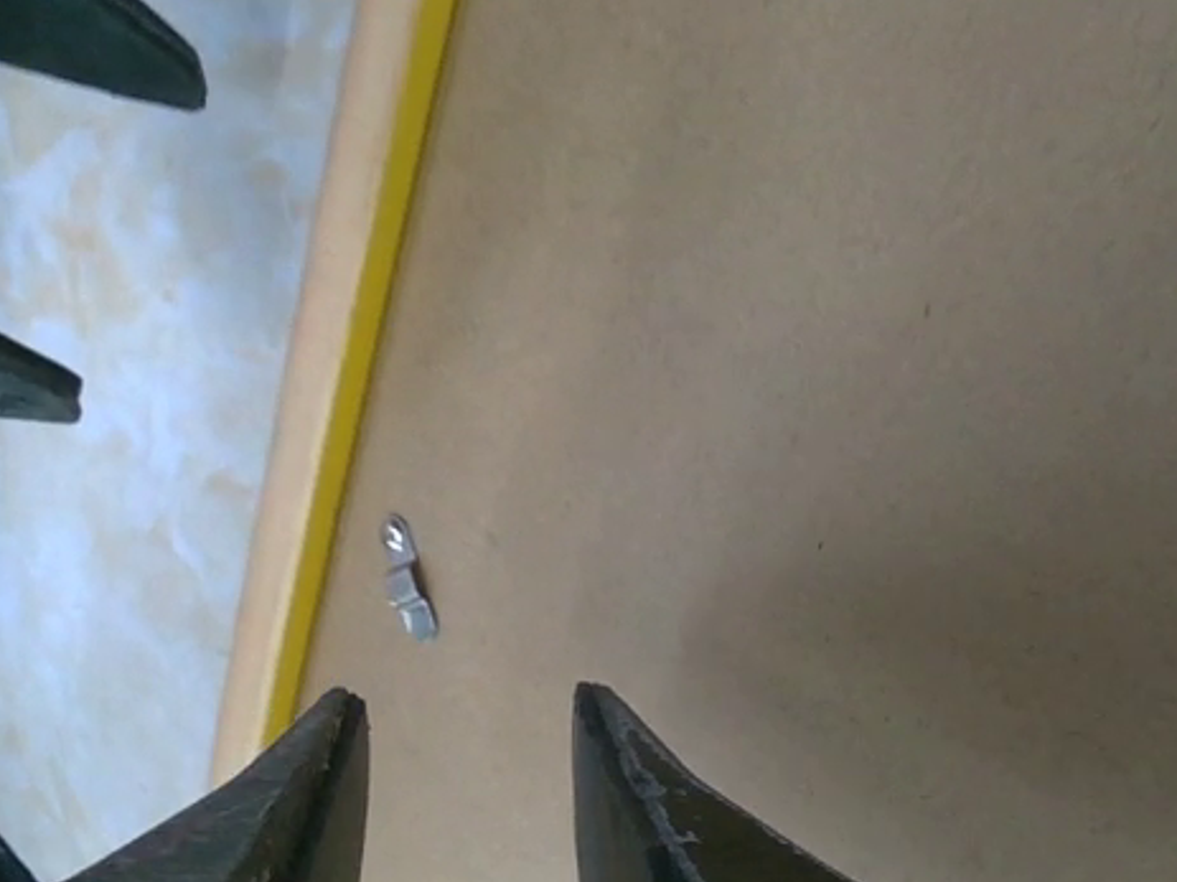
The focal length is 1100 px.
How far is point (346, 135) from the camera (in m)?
0.180
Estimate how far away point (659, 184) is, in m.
0.153
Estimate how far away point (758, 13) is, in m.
0.139
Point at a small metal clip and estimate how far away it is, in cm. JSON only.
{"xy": [405, 583], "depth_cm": 20.1}
